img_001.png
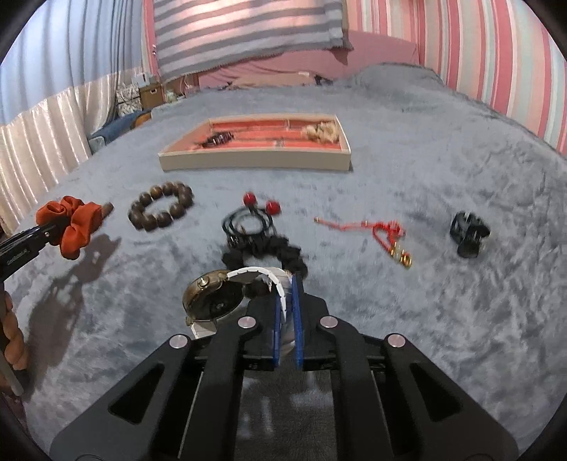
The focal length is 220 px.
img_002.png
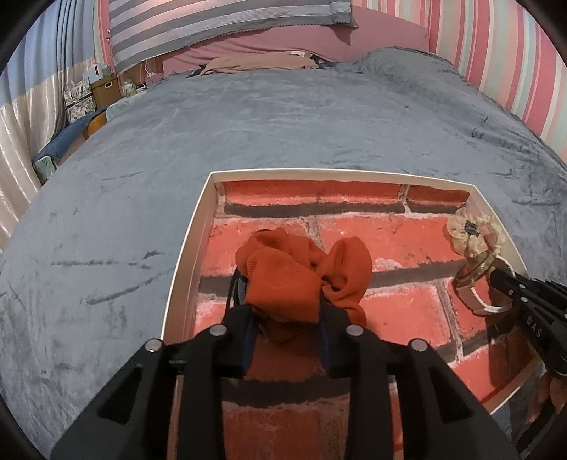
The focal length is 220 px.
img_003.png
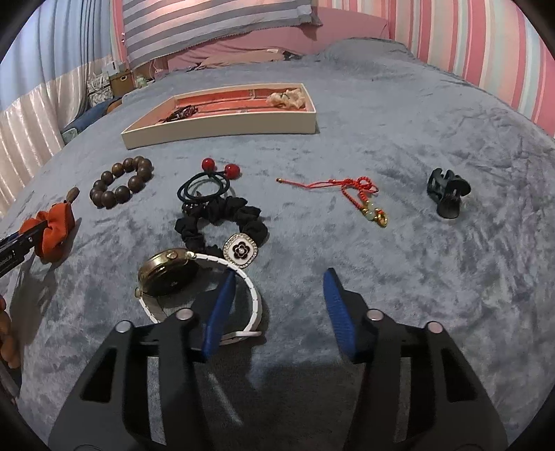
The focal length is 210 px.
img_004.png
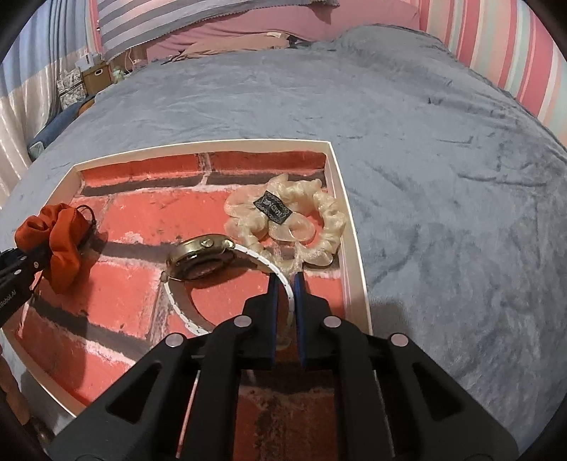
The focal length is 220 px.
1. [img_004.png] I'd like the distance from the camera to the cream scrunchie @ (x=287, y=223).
15.1 cm
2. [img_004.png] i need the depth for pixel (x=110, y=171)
20.1 cm
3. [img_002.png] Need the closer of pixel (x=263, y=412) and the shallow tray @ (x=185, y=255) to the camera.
pixel (x=263, y=412)
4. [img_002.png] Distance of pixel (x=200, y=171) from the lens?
26.2 cm
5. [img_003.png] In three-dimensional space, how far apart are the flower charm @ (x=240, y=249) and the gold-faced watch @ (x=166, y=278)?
5.4 cm
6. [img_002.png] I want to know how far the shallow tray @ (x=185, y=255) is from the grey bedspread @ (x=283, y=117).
35.1 cm
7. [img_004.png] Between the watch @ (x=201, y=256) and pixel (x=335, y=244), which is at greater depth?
pixel (x=335, y=244)
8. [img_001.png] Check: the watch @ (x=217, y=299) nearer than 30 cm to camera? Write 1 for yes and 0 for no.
1
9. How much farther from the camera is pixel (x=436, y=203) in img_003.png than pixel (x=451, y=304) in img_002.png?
4.2 cm
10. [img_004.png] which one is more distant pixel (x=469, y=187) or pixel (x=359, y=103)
pixel (x=359, y=103)
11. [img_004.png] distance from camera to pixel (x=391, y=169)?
21.8 cm
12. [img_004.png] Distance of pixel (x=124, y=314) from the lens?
11.7 cm
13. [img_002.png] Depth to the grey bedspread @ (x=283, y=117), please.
38.7 cm
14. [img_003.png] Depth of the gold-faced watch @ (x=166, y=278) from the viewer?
11.4 cm
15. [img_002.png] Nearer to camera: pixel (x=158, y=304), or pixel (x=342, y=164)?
pixel (x=158, y=304)
